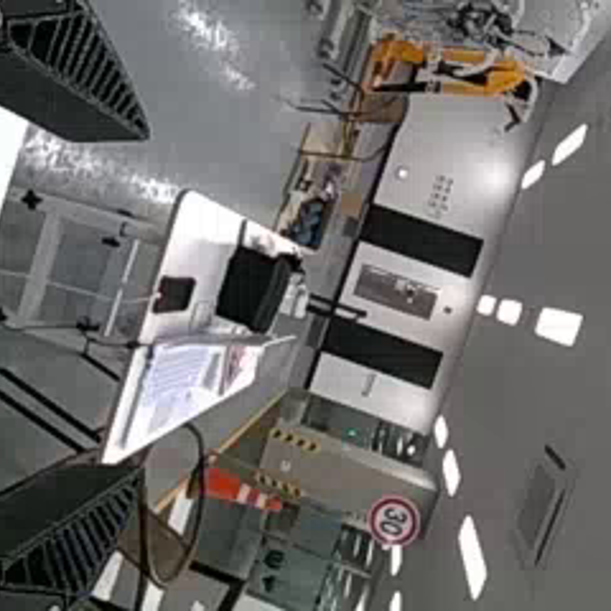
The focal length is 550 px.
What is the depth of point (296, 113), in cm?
424.8
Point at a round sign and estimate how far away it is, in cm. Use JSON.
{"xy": [393, 515], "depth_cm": 512.5}
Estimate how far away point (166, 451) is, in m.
4.075
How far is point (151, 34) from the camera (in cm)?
215.2
